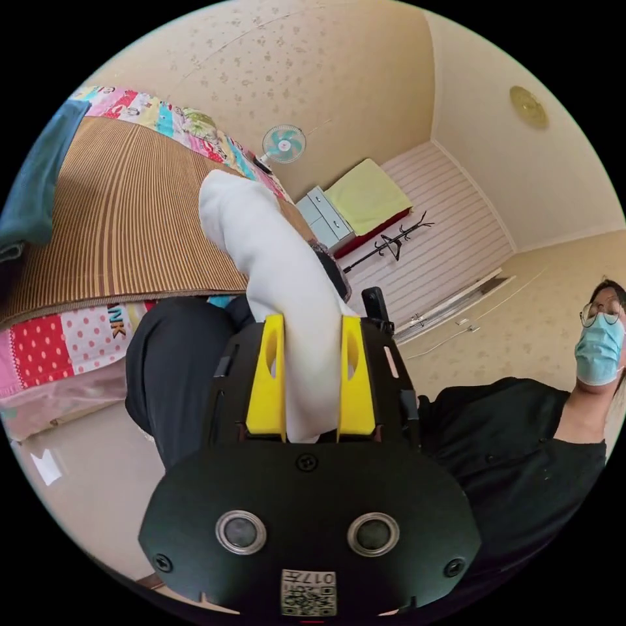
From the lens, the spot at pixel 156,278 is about 294 millimeters away.
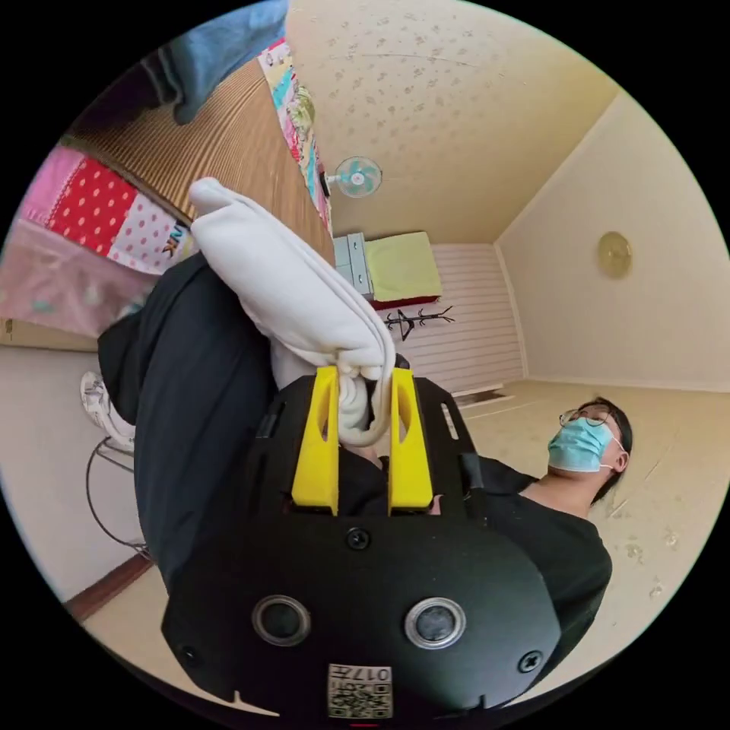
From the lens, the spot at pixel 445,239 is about 3122 millimeters away.
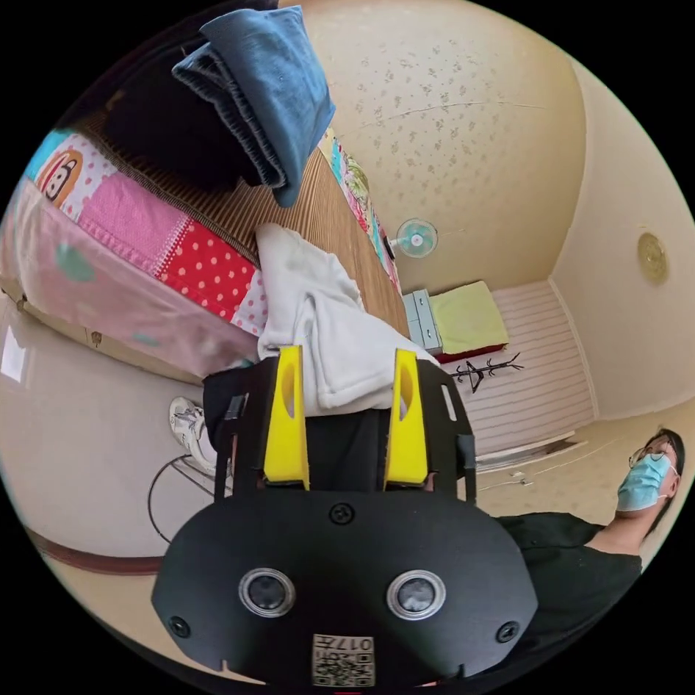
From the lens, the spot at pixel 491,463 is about 1904 millimeters away.
